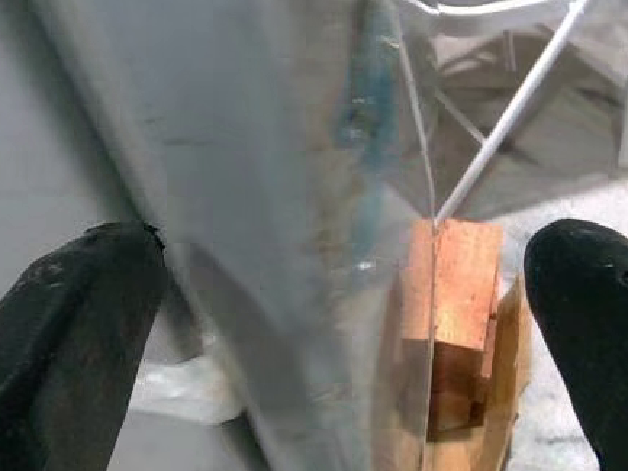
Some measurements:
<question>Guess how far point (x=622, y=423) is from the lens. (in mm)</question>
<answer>73 mm</answer>
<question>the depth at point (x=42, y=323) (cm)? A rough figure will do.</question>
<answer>7 cm</answer>
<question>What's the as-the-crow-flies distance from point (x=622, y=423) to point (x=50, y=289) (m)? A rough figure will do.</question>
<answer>0.07 m</answer>
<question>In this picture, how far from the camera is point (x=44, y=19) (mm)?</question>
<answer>93 mm</answer>
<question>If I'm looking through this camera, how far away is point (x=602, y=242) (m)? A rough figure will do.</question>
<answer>0.09 m</answer>
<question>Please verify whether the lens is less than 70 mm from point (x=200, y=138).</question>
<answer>no</answer>
